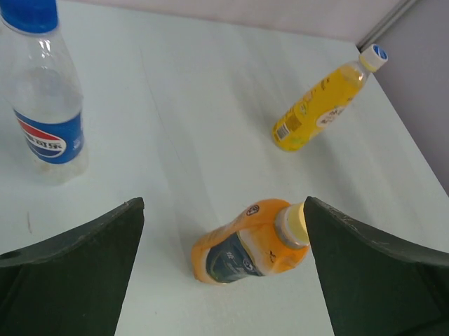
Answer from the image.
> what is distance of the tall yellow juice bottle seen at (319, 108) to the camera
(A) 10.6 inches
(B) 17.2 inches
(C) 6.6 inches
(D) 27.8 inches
B
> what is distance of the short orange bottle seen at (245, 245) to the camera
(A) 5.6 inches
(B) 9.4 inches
B
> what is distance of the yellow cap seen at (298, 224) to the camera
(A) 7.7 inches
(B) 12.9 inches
A
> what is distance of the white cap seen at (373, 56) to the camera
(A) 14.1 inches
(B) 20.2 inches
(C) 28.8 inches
A
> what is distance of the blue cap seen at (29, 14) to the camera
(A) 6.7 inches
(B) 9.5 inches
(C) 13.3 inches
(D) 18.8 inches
A
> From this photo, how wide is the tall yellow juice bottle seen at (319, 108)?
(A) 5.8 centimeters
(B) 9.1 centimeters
A
